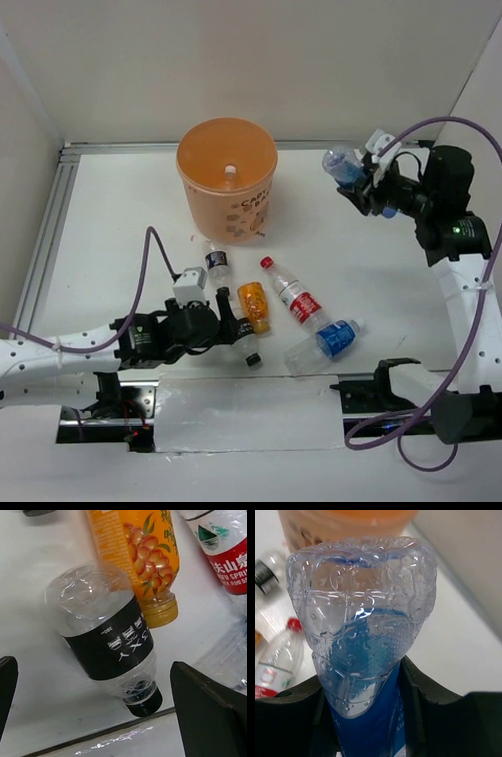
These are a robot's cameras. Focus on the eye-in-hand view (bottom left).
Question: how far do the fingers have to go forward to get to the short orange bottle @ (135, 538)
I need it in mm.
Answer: Estimated 96 mm.

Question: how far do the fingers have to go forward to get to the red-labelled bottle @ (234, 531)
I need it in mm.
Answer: Estimated 142 mm.

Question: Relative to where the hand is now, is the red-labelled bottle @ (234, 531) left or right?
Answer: Hmm, right.

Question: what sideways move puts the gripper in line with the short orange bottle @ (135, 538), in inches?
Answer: Maybe 1.1 in to the right.

